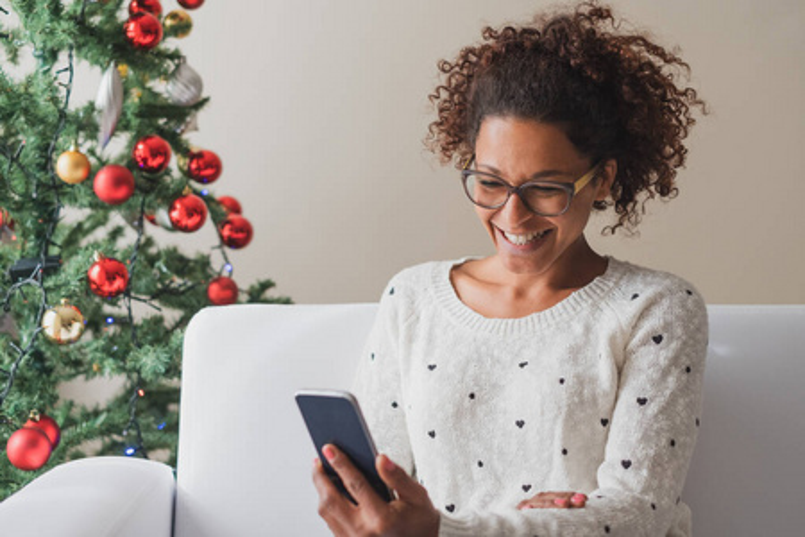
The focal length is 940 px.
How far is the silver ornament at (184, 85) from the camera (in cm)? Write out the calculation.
Opposite edges: (183, 59), (183, 106)
True size ≈ 9.6 cm
Size in pixels = 106 - 59 = 47 px
Distance from the camera = focal length × true size / size in pixels = 940 × 9.6 / 47 = 192.0 cm
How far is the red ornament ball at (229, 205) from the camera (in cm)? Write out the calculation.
Opposite edges: (223, 195), (240, 214)
True size ≈ 5.9 cm
Size in pixels = √((240 - 223)² + (214 - 195)²) = 25 px
Distance from the camera = focal length × true size / size in pixels = 940 × 5.9 / 25 = 221.8 cm
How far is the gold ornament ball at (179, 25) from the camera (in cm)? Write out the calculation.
Opposite edges: (163, 23), (192, 23)
True size ≈ 6.3 cm
Size in pixels = 192 - 163 = 29 px
Distance from the camera = focal length × true size / size in pixels = 940 × 6.3 / 29 = 204.2 cm
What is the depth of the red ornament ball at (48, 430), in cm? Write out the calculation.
Opposite edges: (29, 415), (60, 440)
True size ≈ 7.1 cm
Size in pixels = √((60 - 29)² + (440 - 415)²) = 40 px
Distance from the camera = focal length × true size / size in pixels = 940 × 7.1 / 40 = 166.8 cm
